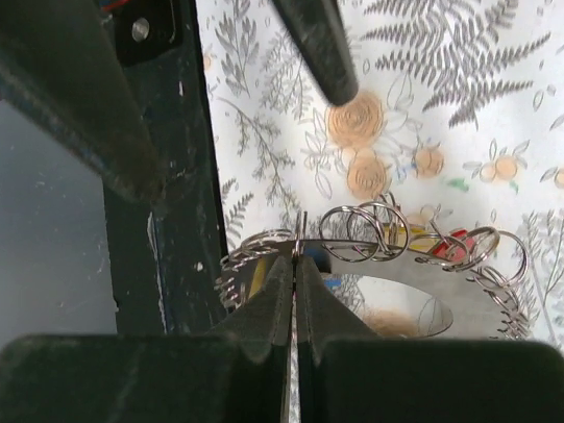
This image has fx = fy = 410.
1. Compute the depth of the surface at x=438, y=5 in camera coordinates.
25.1 cm.
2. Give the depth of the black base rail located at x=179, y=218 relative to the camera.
33.8 cm.
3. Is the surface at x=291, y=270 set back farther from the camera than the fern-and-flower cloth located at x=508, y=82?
No.
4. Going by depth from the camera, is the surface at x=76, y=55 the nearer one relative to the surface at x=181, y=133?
Yes.
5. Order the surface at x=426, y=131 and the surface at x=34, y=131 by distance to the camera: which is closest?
The surface at x=426, y=131.
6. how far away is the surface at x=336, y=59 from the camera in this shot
7.6 cm.
